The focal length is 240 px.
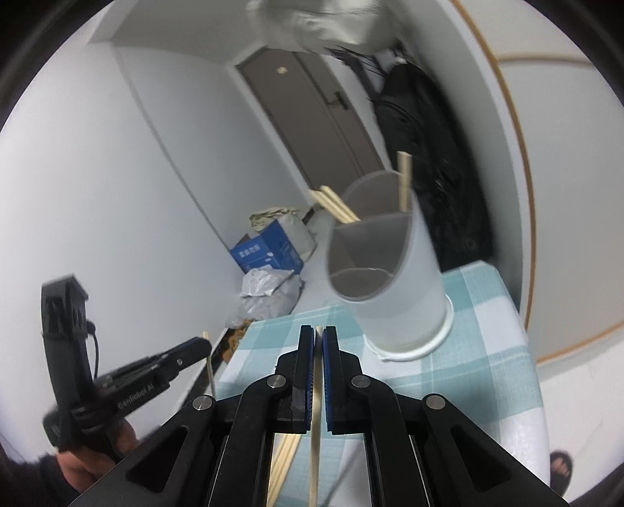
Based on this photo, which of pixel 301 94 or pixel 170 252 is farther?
pixel 301 94

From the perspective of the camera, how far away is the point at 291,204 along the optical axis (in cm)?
229.6

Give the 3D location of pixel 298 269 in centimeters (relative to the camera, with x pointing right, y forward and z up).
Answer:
(-13.0, 156.4, 1.0)

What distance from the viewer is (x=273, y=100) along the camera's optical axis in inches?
80.17

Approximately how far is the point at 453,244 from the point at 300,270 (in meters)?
1.254

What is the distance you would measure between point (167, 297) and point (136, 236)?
34.6 centimetres

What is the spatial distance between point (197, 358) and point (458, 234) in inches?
16.89

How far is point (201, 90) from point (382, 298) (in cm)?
231.5

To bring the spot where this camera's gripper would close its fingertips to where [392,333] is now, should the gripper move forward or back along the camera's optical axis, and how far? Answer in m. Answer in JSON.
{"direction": "forward", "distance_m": 0.096}

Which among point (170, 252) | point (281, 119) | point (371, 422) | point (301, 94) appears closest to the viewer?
point (371, 422)

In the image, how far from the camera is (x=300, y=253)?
65.65 inches

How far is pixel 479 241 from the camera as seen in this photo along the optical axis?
36.7cm

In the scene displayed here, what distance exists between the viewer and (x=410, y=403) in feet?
0.225

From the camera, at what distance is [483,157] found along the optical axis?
0.273 m

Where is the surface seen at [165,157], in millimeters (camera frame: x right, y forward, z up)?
(-933, 1136, 698)

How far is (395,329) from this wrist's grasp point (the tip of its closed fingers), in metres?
0.119

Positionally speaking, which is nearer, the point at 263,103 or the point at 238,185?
the point at 238,185

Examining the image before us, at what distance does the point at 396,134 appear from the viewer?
12.74 inches

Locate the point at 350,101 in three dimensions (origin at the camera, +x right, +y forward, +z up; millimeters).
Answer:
(314, 1887, 1631)

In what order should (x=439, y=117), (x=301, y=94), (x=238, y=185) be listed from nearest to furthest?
1. (x=439, y=117)
2. (x=238, y=185)
3. (x=301, y=94)

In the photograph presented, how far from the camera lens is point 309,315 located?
41.2cm

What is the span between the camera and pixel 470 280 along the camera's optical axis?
0.921ft

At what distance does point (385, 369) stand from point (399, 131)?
341 mm

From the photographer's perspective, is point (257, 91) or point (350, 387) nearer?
point (350, 387)

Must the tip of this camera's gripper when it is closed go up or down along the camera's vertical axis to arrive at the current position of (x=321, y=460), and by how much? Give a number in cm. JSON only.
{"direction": "down", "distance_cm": 15.3}

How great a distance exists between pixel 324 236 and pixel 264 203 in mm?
575

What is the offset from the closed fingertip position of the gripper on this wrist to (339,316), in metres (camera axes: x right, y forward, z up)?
(0.033, 0.242, -0.034)
